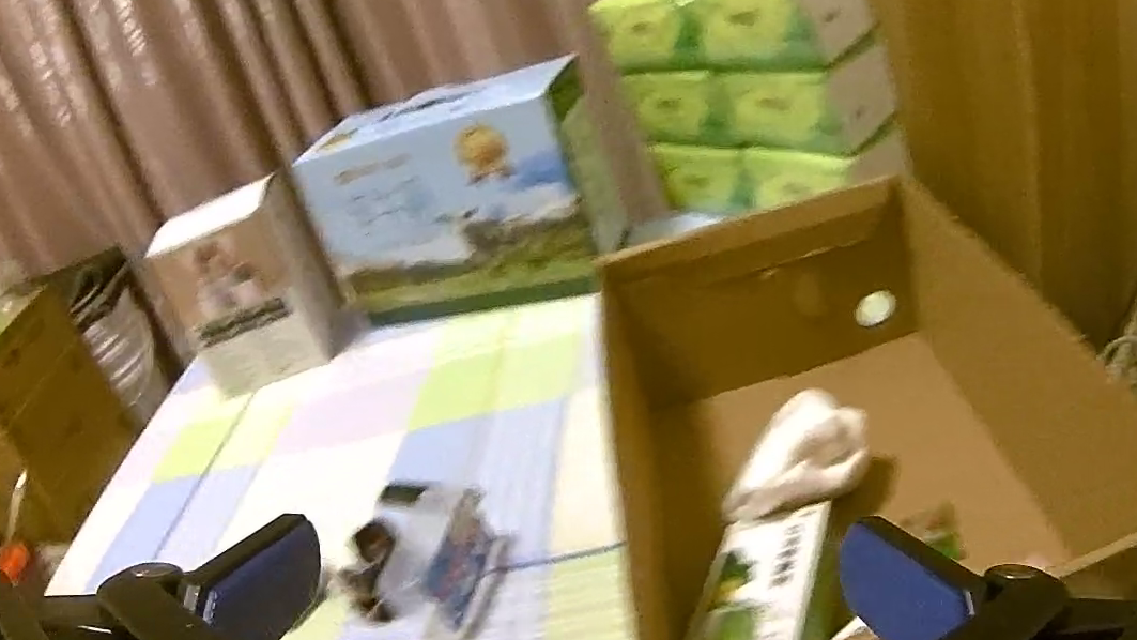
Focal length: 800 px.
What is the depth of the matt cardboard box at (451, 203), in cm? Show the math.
Physical span ~ 29.8 cm
Edges: (319, 236), (608, 165)
Apparent span = sqrt((608 - 319)**2 + (236 - 165)**2) = 298 px
Depth = focal length * physical span / apparent span = 800 * 29.8 / 298 = 80.0 cm
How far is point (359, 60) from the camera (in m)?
1.544
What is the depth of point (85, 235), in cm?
171.6
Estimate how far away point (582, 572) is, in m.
0.469
